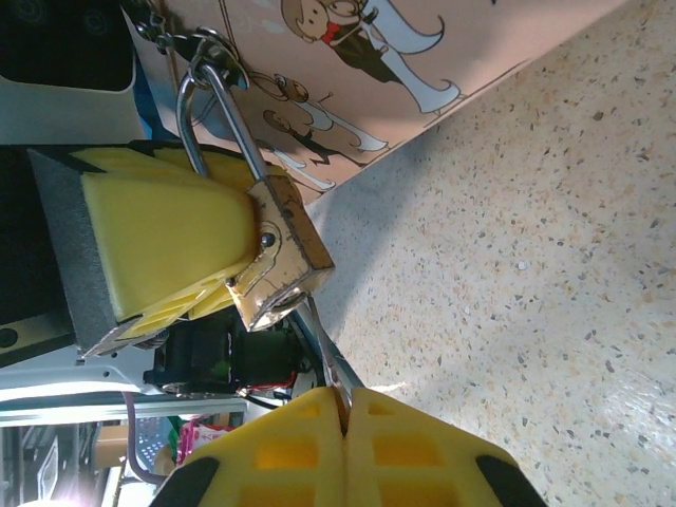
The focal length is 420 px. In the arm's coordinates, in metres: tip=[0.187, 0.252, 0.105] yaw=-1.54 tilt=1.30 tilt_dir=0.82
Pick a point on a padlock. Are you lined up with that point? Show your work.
Padlock: at (277, 251)
Spot straight below the gripper: (638, 399)
Gap right in the picture ≈ 0.008 m (measured in the arm's xy plane; from this camera angle, the point appears left of the landing spot)
Gap up in the picture ≈ 0.033 m
Picture right, in the arm's axes = (cos(yaw), sin(yaw)) = (cos(-1.54), sin(-1.54)) = (0.031, -1.000)
Picture up, in the arm's axes = (-sin(yaw), cos(yaw)) = (1.000, 0.031)
Move = gap right · picture right + gap up · picture up = 0.008 · (0.031, -1.000) + 0.033 · (1.000, 0.031) = (0.033, -0.007) m
New position = tip + move = (0.187, 0.252) + (0.033, -0.007) = (0.220, 0.245) m
Length of the move = √(0.033² + (-0.007)²) = 0.034 m
Lined up (within 0.02 m)? 0.034 ≥ 0.02, so no
